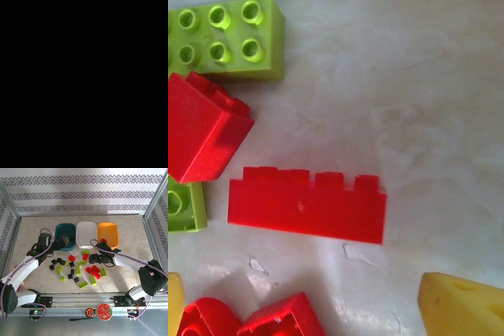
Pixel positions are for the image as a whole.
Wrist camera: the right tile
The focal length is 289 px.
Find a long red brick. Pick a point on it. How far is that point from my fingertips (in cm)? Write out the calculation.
Where the fingertips would meet: pixel (301, 287), depth ≈ 9.3 cm
Long red brick: pixel (307, 207), depth ≈ 11.2 cm
Ahead = object depth - fingertip depth = 11.2 - 9.3 = 1.9 cm
Right of the fingertips ≈ 0.2 cm
Down from the fingertips ≈ -2.4 cm
Distance = √(ahead² + right² + down²) = √(1.9² + 0.2² + (-2.4)²) = 3.1 cm
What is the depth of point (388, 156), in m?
0.13
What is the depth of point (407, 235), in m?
0.13
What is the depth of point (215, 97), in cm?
12.5
